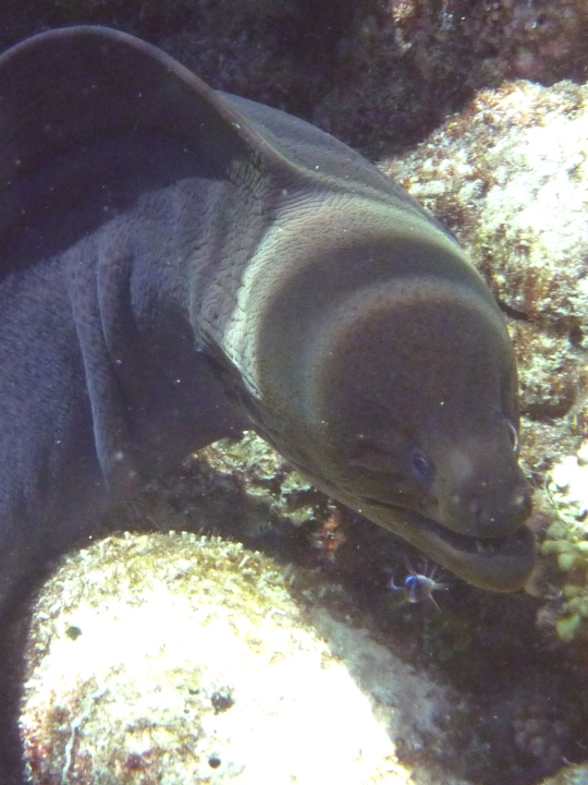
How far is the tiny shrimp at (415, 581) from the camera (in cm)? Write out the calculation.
Opposite edges: (388, 586), (448, 586)
Actual size ~ 3.2 cm
Apparent size = 448 - 388 = 60 px
Focal length ~ 2140 px
Distance from the camera = focal length * actual size / apparent size = 2140 * 3.2 / 60 = 114.1 cm
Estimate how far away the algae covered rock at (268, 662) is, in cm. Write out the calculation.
Opposite edges: (21, 691), (446, 691)
Actual size ~ 22.7 cm
Apparent size = 446 - 21 = 425 px
Distance from the camera = focal length * actual size / apparent size = 2140 * 22.7 / 425 = 114.3 cm
